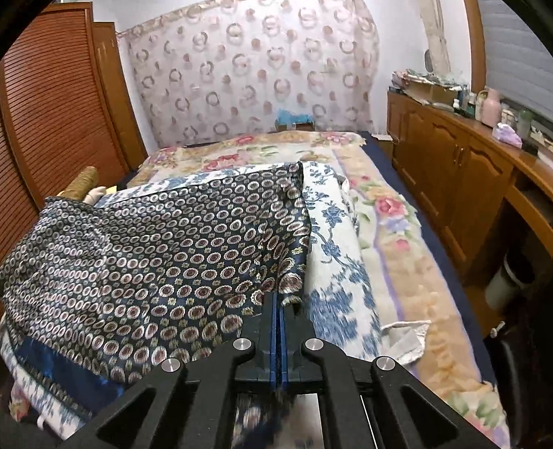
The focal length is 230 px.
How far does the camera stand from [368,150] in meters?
1.20

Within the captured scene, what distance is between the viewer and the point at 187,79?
1.76 metres

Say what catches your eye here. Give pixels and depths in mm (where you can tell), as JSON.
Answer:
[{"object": "wooden cabinet", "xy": [463, 180], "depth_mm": 928}, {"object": "blue-flowered white blanket", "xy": [337, 292]}]

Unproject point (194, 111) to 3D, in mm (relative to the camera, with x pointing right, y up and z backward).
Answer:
(-786, 1112, -1966)

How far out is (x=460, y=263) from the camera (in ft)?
3.34

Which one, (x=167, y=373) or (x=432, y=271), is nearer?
(x=167, y=373)

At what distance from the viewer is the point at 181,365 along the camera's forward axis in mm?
60

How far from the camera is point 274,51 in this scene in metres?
1.61

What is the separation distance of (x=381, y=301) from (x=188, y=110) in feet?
7.40

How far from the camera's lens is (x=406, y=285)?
514 mm

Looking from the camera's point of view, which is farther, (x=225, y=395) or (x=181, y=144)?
(x=181, y=144)

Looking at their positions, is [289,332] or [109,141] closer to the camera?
[289,332]

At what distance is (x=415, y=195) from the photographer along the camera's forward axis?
61.87 inches

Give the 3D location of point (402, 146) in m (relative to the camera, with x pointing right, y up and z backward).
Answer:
(1.066, 0.680, -1.679)

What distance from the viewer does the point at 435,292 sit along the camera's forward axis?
48.4cm

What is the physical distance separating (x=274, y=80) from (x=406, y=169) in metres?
1.37

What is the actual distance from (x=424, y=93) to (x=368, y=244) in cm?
133.3

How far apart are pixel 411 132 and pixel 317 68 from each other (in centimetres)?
96.0
